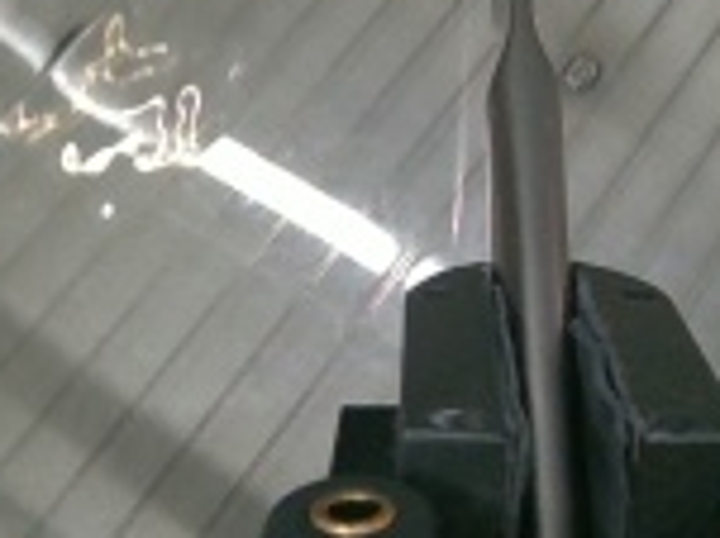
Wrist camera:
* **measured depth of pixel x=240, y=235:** 172 millimeters
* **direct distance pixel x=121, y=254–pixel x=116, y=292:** 6 millimeters
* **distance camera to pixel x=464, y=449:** 75 millimeters
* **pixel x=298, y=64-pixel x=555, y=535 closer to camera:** pixel x=555, y=535
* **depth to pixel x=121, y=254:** 172 millimeters
